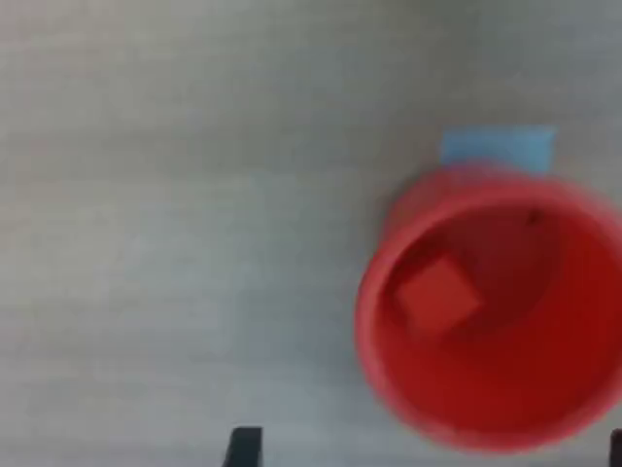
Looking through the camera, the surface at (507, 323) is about 27 cm away.
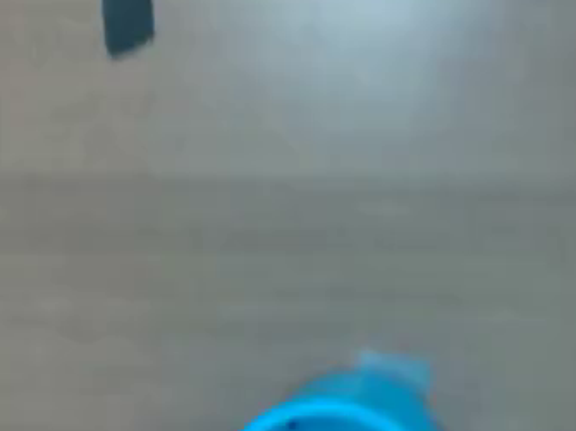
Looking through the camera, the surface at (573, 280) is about 46 cm away.
